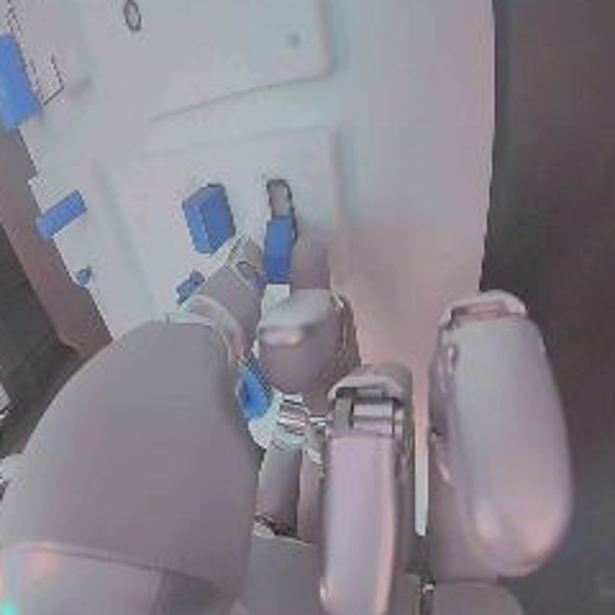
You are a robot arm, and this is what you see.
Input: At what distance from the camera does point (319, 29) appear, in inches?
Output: About 3.9 in from the camera.
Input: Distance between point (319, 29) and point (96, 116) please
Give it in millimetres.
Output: My estimate is 164 mm.
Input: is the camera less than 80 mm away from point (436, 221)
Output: nope
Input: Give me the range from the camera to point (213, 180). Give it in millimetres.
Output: I'd say 155 mm.
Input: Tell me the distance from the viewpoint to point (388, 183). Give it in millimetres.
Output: The camera is 122 mm from point (388, 183).
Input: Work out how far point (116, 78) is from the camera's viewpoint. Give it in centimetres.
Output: The depth is 15.5 cm.
